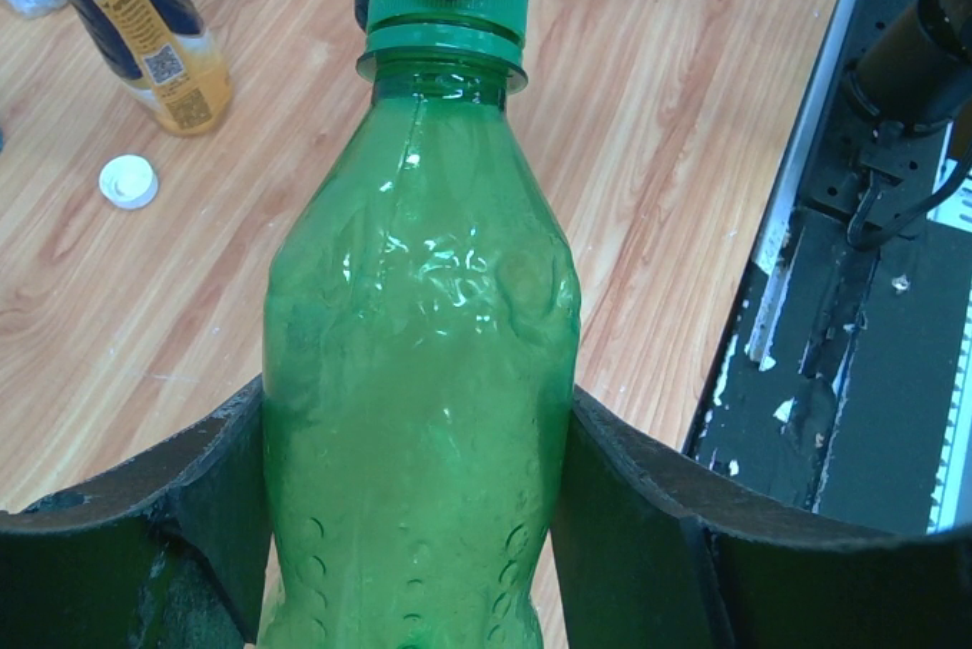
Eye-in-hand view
Q1. If the bottle at x=423, y=298 and the white cap at x=128, y=175 swapped places, would the bottle at x=423, y=298 end up farther from the camera than it is now?
A1. Yes

Q2. Cutting the photo along a vertical line between the white cap at x=128, y=175 and the bottle at x=423, y=298, which half, right or left, would the white cap at x=128, y=175 end up in?
A2. Left

Q3. After turning the image a quarter turn clockwise, would the white cap at x=128, y=175 sit above or below the bottle at x=423, y=298?
A3. Above

Q4. Which would a lidar pulse from the camera bounce back from later: the white cap at x=128, y=175 or the bottle at x=423, y=298?
A4. The white cap

